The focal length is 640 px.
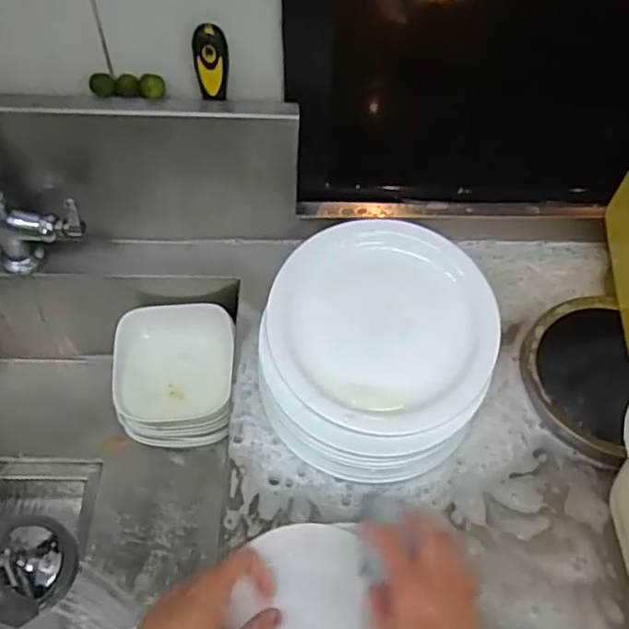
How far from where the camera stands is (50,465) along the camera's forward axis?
85.0cm

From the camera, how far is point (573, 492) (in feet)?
2.123

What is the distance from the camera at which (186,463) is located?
849 mm

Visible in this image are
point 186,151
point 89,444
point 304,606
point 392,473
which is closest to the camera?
point 304,606

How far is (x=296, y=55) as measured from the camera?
650 millimetres

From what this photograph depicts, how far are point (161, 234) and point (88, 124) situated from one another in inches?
6.51

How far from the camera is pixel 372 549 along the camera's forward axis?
544mm

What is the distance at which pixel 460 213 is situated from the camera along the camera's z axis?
2.706 ft

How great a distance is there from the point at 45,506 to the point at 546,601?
0.671 meters

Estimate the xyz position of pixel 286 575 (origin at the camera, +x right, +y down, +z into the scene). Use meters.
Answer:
(-0.024, 0.222, 0.545)

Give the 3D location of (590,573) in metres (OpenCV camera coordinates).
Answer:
(0.258, 0.242, 0.598)

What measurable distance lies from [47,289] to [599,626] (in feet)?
2.384

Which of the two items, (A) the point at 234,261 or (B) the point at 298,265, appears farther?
(A) the point at 234,261

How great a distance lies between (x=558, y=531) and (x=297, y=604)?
0.267m

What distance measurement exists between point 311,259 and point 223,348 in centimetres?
21.3

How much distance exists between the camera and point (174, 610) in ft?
1.562

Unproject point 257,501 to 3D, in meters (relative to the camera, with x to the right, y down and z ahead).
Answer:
(-0.056, 0.183, 0.628)

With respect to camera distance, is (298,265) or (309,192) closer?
(298,265)

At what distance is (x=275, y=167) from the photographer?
2.419 ft

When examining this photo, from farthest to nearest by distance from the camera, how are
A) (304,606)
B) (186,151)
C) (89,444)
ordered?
(89,444) > (186,151) > (304,606)

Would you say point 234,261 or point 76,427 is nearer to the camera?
point 234,261

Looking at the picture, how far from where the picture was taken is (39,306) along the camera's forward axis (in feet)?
2.780
